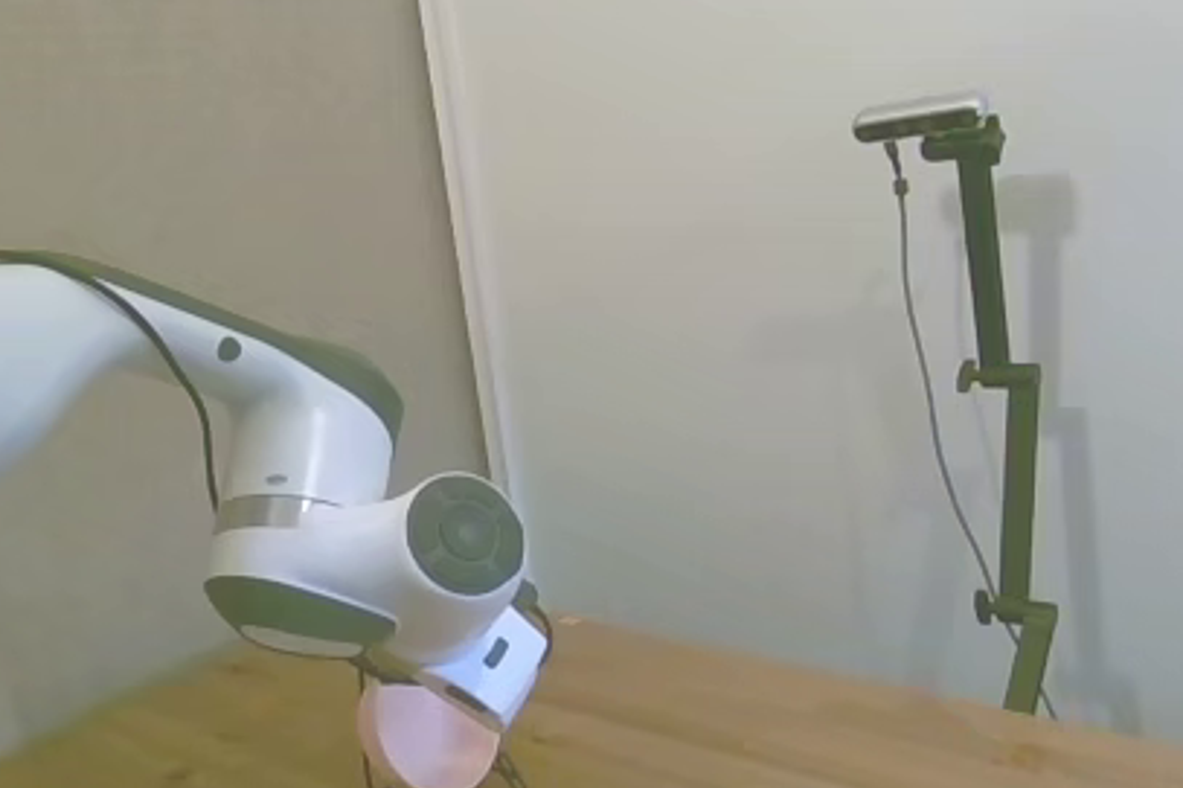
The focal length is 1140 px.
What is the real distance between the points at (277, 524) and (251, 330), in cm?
11.0
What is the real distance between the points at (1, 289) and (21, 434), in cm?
6.5
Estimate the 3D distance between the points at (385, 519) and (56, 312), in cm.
19.2
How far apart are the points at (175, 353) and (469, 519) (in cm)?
17.8
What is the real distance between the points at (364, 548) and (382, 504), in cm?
2.6
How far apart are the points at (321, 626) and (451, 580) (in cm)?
8.1
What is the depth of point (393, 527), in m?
0.61
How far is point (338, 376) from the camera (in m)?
0.67
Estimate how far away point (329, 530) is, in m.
0.62
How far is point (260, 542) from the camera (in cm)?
62.1
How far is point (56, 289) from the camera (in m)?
0.53
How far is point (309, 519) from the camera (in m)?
0.62
